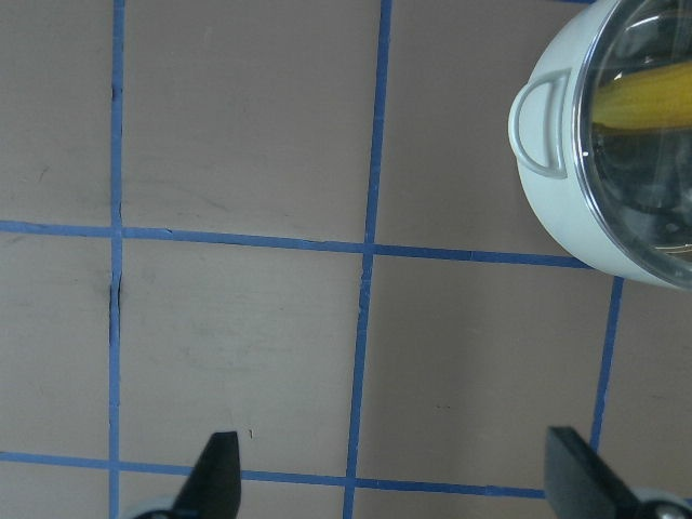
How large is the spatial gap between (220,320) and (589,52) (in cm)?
37.8

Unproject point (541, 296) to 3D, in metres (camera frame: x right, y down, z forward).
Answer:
(0.182, 0.036, 0.478)

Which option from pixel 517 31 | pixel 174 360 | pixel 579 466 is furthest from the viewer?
pixel 174 360

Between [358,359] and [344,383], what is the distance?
0.091 feet

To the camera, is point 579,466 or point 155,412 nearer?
point 579,466

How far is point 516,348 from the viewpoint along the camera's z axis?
484mm

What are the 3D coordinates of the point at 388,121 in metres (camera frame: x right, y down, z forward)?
(0.035, -0.126, 0.459)

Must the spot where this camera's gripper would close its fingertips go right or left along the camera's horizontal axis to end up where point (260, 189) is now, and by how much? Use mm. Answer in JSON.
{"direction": "left", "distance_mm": 97}

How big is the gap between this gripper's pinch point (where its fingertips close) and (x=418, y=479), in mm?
383

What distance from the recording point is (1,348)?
491 millimetres

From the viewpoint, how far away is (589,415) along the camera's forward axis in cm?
49.2

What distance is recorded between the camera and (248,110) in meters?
0.459

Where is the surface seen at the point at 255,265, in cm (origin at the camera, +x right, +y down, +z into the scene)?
(-9.1, 0.6, 47.7)

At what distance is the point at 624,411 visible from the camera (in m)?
0.491

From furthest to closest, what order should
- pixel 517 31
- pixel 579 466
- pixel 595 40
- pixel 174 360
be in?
pixel 174 360, pixel 517 31, pixel 595 40, pixel 579 466

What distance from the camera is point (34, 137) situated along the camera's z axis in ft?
1.524

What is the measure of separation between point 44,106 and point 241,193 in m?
0.198

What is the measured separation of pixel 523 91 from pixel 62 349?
0.474m

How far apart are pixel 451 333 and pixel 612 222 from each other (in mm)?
192

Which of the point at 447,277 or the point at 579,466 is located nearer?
the point at 579,466

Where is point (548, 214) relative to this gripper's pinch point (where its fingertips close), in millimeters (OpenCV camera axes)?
(147, -94, 241)

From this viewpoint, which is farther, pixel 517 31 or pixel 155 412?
pixel 155 412

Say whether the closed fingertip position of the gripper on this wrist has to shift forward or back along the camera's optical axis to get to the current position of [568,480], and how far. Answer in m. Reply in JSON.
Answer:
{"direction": "back", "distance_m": 0.031}

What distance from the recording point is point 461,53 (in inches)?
17.73

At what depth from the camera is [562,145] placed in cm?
34.0

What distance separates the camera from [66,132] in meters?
0.464

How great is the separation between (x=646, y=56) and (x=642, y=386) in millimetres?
304
